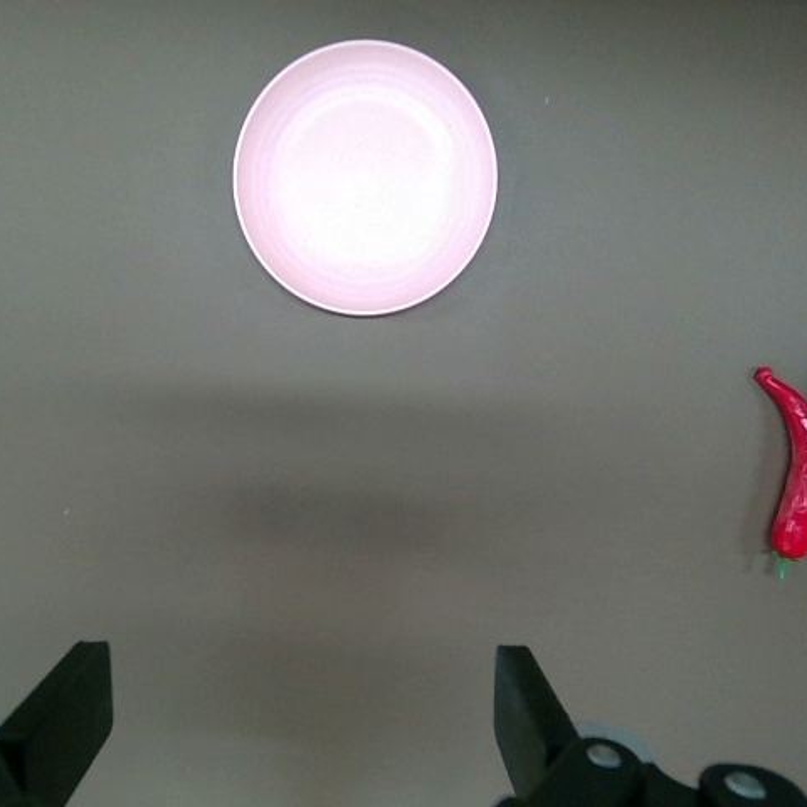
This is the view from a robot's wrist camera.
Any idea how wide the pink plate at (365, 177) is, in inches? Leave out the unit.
7.8
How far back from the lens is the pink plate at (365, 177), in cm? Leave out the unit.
50.1
